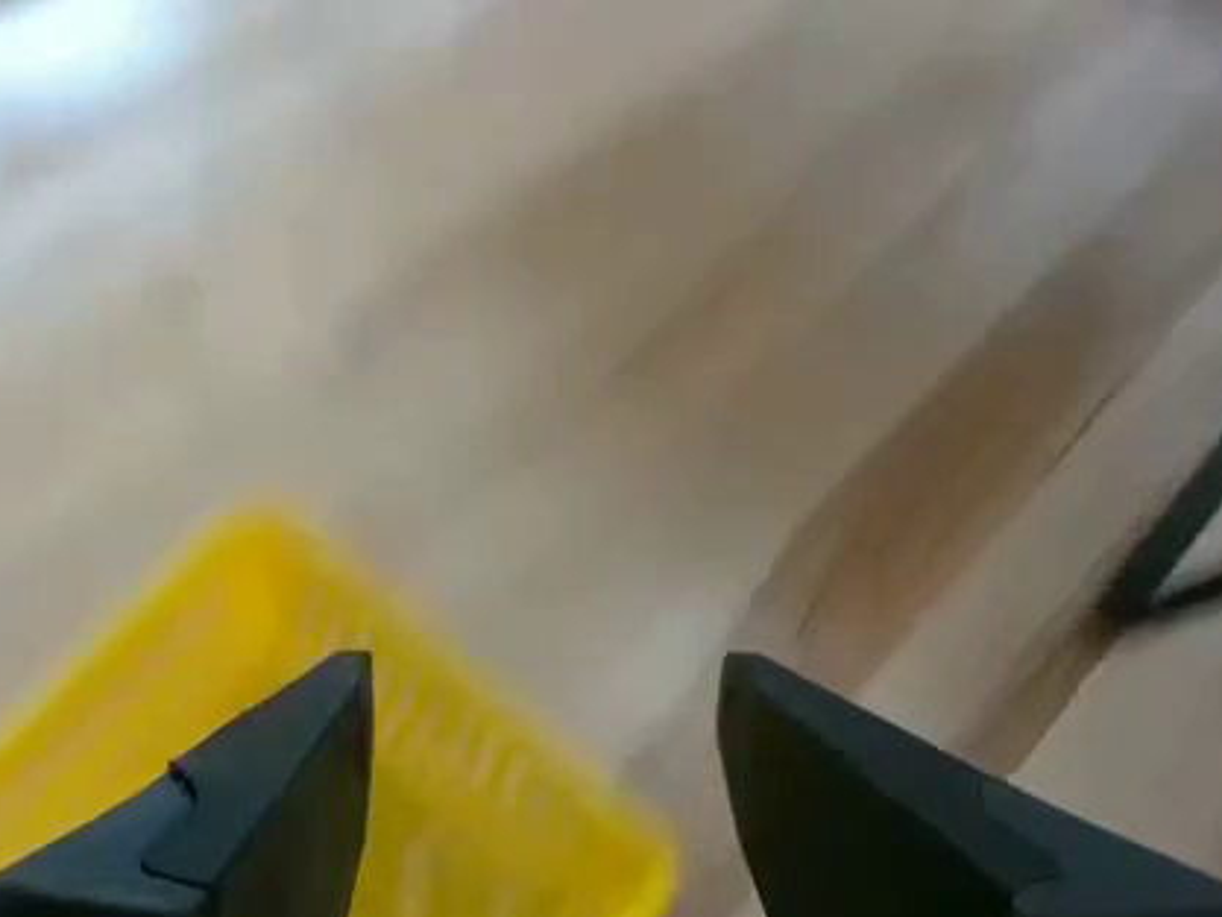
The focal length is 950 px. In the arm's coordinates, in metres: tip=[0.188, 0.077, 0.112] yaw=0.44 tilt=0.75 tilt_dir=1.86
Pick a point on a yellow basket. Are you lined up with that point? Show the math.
Yellow basket: at (517, 874)
Where the gripper would land, going straight down: (447, 819)
Offset right in the picture ≈ 0.016 m
Offset up in the picture ≈ -0.012 m
Picture right, in the arm's axes = (cos(yaw), sin(yaw)) = (cos(0.44), sin(0.44)) = (0.905, 0.426)
Picture up, in the arm's axes = (-sin(yaw), cos(yaw)) = (-0.426, 0.905)
Move = offset right × picture right + offset up × picture up = 0.016 × (0.905, 0.426) + (-0.012) × (-0.426, 0.905) = (0.020, -0.004) m
Goal = tip + move = (0.188, 0.077) + (0.020, -0.004) = (0.208, 0.073) m
Distance to move = √(0.020² + (-0.004)²) = 0.02040 m
Lined up (within 0.02 m)? 0.02040 ≥ 0.02, so no
